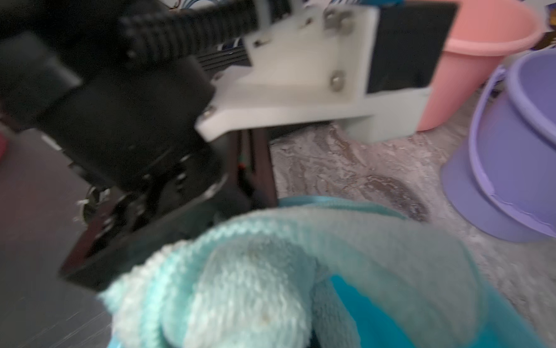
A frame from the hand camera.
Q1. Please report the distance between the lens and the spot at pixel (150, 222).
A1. About 65 millimetres.

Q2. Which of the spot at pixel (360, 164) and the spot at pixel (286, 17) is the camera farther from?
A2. The spot at pixel (360, 164).

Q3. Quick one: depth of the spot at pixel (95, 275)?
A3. About 64 millimetres.

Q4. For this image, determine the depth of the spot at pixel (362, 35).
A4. About 66 millimetres.

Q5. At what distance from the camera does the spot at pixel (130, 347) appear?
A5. About 56 millimetres.

